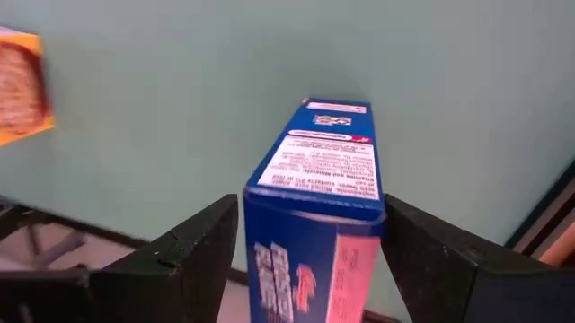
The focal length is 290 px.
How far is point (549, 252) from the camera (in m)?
0.21
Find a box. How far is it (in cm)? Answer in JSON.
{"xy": [314, 211], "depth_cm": 8.5}
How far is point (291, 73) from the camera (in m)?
0.20
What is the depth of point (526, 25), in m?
0.16
